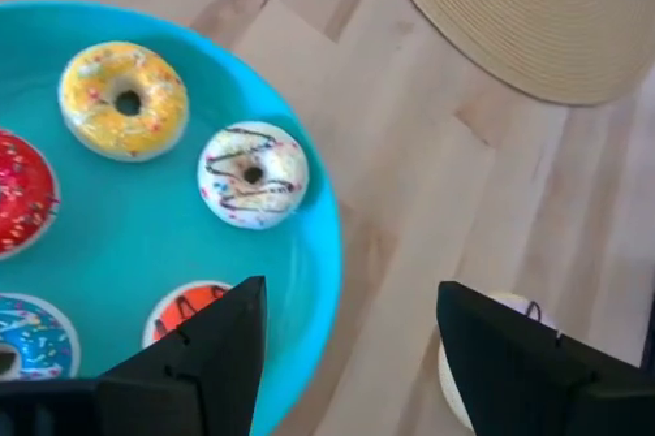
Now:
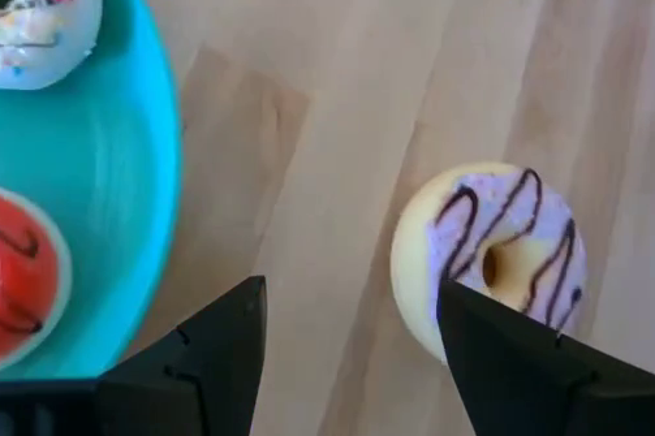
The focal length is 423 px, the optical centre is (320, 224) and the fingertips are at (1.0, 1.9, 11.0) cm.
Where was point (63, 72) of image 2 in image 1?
[279, 221]
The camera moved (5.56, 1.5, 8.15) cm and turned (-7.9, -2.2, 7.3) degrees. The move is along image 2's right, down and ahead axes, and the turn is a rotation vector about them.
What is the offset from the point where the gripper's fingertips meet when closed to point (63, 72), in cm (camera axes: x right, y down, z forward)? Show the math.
Same point in image 1: (279, 221)
Lens distortion: small
With the camera's turn undone = (279, 221) rotated by (7.9, 2.2, -7.3) degrees = (291, 167)
Parallax in x = 291 - 63 = 228 px
Pixels from centre = 291 - 320 = -29 px
Depth = (focal length * move right - pixels from centre * move ahead) / parallax = (423 * 5.56 - (-29) * 8.15) / 228 = (2351.88 - (-236.35)) / 228 = 2588.23 / 228 = 11.4 cm
Right of the camera = (x - centre x) * depth / focal length = (63 - 320) * 11.4 / 423 = -6.9 cm
Down from the camera = (y - centre y) * depth / focal length = (72 - 224) * 11.4 / 423 = -4.1 cm
Offset = (right, down, depth) - fingertips = (-6.9, -4.1, 11.4) - (1.0, 1.9, 11.0) = (-7.9, -6.0, 0.4) cm
Is that point where the fingertips would close? no
